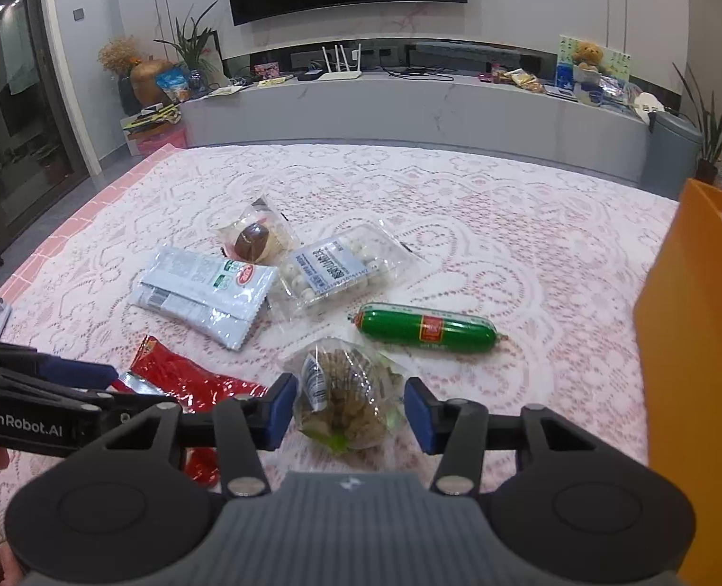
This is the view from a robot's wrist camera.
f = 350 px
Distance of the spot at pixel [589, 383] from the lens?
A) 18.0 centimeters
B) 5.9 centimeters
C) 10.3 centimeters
A

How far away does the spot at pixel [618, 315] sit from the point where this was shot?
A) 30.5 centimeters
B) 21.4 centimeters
B

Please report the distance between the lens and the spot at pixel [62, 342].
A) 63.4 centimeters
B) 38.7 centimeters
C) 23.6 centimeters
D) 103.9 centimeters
C

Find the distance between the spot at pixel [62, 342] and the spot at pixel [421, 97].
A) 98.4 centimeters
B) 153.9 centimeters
B

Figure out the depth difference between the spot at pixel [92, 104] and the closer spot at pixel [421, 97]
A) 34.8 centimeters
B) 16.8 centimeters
A

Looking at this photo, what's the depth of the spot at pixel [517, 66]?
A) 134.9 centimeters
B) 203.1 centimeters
A

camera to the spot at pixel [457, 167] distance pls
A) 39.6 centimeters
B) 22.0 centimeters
A

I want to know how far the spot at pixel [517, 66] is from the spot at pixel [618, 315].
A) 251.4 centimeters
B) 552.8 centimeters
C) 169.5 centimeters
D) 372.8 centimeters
C

